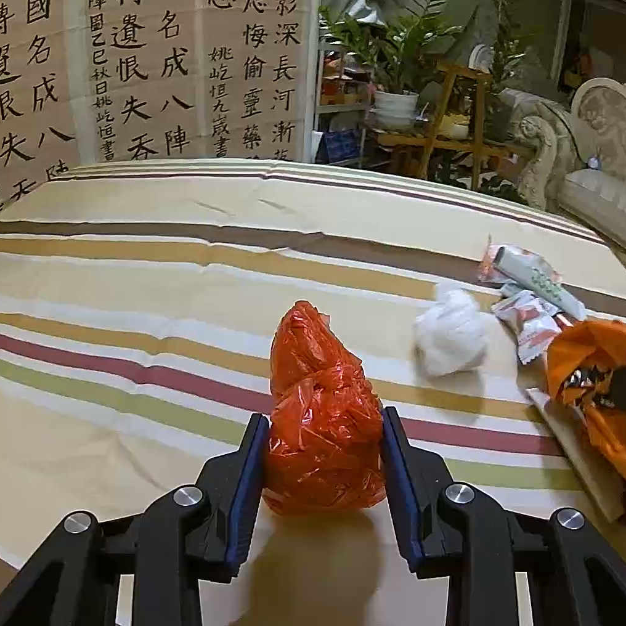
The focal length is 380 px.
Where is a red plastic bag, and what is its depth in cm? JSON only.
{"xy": [322, 459], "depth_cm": 10.3}
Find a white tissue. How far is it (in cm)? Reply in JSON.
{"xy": [448, 331], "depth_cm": 18.8}
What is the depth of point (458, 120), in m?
1.097
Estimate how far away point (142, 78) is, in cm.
63.7
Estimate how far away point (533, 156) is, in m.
1.400
